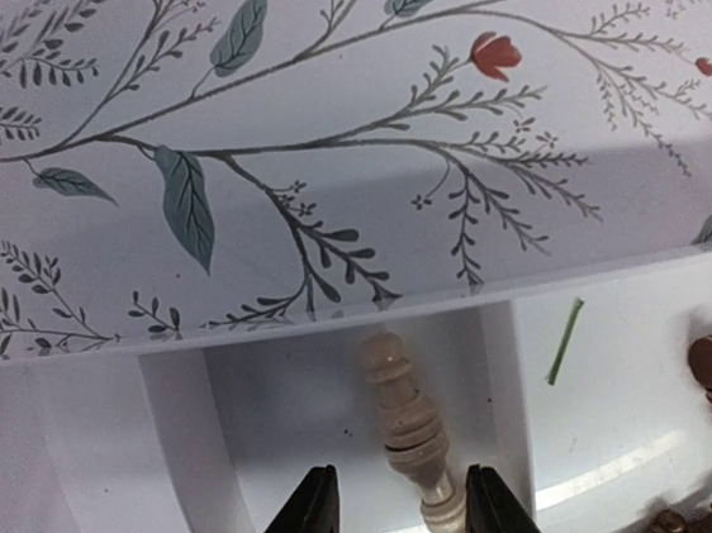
To reach the white two-compartment tray at (147, 464), the hand has to go left.
The gripper's remaining advance to be level with the white two-compartment tray at (147, 464) is 1 centimeter.
The vertical component of the white two-compartment tray at (147, 464)'s offset from the gripper axis, in the wrist image, is 2 centimeters down.
